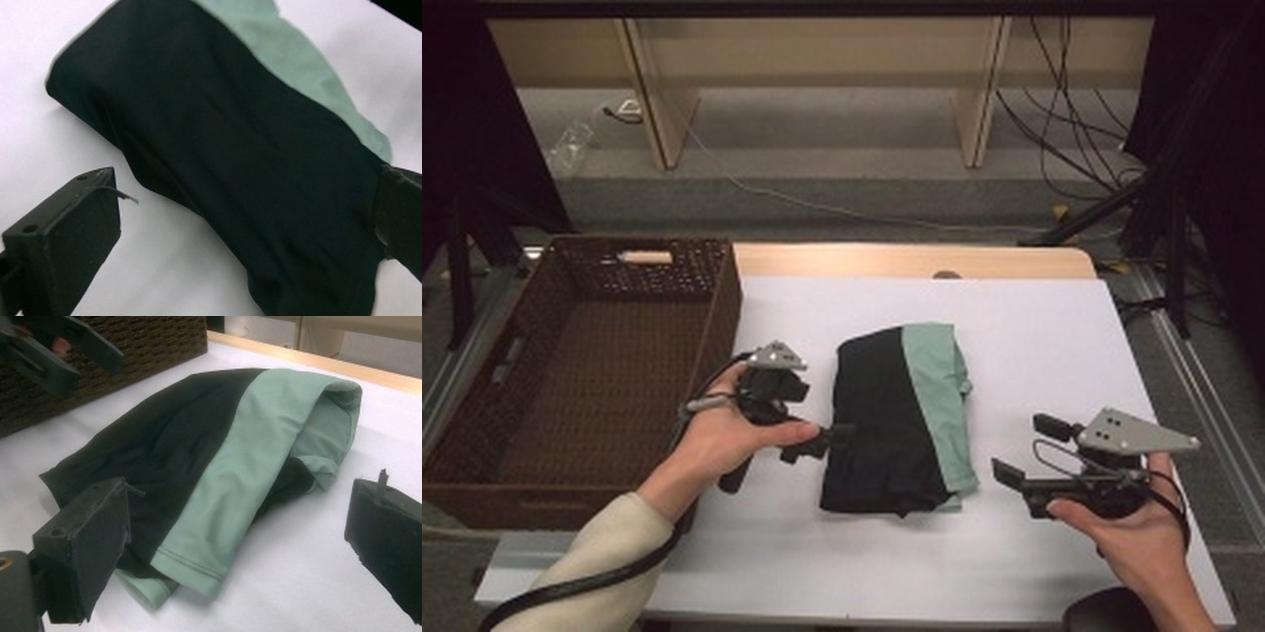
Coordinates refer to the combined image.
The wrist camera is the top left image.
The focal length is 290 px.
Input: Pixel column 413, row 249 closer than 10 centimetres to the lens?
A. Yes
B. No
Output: A
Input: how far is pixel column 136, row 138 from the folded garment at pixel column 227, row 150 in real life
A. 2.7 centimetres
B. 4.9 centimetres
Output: B
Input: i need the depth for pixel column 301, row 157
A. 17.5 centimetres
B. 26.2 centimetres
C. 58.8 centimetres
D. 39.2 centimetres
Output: A
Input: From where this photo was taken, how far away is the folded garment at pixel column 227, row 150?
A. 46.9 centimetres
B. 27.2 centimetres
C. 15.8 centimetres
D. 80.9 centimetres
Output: C
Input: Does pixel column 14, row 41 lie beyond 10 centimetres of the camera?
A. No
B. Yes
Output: B
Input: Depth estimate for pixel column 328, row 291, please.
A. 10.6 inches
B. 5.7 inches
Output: B
